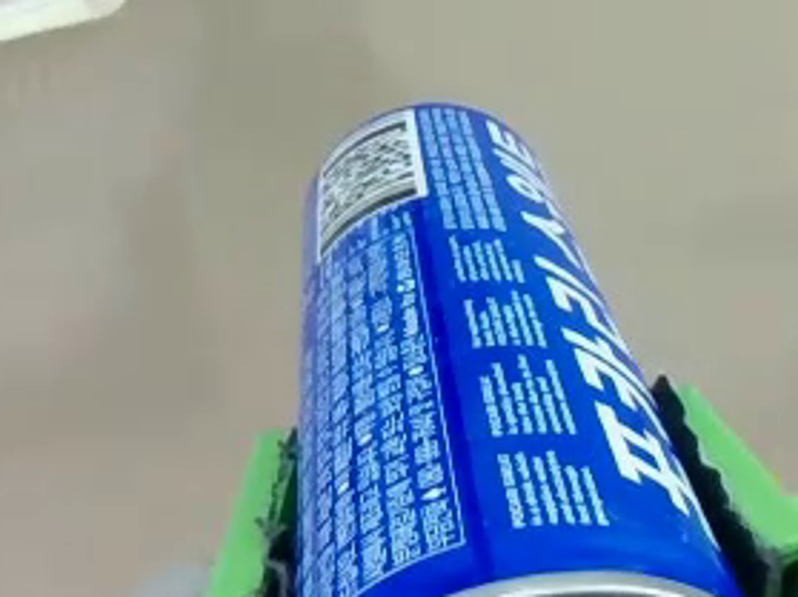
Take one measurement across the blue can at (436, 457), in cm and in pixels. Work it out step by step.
Physical size ≈ 4.6 cm
Endpoints: (295, 467), (672, 443)
Size in the image = sqrt((672 - 295)^2 + (467 - 443)^2) = 378 px
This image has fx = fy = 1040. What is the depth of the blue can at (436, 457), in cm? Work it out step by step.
Depth = focal length * physical size / size in the image = 1040 * 4.6 / 378 = 12.7 cm
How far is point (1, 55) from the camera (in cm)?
46.9
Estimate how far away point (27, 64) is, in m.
0.472
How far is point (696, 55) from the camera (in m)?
0.539
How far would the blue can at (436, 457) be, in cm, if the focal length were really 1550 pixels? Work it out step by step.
Depth = focal length * physical size / size in the image = 1550 * 4.6 / 378 = 18.9 cm
